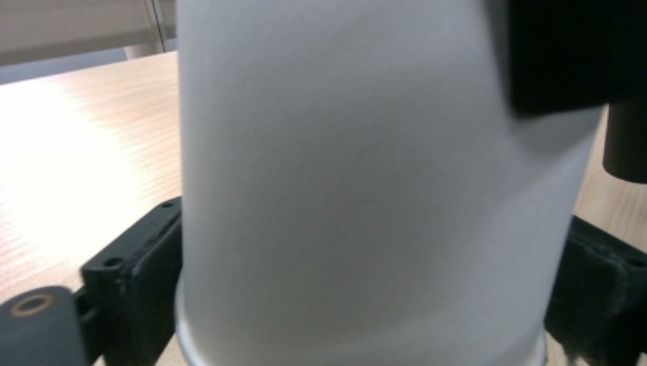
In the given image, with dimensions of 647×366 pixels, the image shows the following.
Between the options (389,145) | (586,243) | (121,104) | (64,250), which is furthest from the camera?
(121,104)

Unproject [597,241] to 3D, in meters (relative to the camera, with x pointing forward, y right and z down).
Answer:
(0.067, 0.056, 0.012)

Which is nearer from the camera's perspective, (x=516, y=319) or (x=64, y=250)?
(x=516, y=319)

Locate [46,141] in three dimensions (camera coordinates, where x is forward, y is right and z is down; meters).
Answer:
(0.282, -0.238, -0.036)

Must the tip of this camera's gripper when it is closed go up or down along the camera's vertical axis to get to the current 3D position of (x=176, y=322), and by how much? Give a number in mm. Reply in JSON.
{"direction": "down", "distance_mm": 23}

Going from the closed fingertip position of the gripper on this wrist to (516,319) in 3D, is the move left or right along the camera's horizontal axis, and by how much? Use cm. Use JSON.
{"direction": "right", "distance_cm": 2.5}

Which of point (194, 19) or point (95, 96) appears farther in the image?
point (95, 96)

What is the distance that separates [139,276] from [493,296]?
0.214 feet

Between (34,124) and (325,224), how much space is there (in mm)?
376

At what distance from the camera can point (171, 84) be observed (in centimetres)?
38.9

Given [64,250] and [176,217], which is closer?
[176,217]

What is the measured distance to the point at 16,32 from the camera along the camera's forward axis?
1204mm

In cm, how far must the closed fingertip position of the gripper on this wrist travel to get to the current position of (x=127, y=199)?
18.6

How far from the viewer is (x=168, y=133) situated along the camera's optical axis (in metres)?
0.301

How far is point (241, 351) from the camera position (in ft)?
0.203

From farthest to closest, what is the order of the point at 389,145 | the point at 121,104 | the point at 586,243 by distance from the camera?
the point at 121,104 > the point at 586,243 > the point at 389,145

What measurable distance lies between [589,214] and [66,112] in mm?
466

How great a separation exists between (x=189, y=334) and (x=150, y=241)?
0.021 meters

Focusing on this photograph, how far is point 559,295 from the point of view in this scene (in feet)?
0.231

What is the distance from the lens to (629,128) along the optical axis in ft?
0.382

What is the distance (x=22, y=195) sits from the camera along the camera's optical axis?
0.744 feet

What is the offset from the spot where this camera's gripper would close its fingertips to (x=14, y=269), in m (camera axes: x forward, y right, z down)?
(0.066, -0.179, 0.040)

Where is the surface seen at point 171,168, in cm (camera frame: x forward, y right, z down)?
(25.8, -11.9, -1.2)

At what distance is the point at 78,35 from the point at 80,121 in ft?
4.487

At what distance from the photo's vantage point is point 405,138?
4.4 cm

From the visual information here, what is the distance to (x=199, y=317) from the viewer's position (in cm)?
6.5

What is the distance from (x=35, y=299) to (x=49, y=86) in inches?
16.80
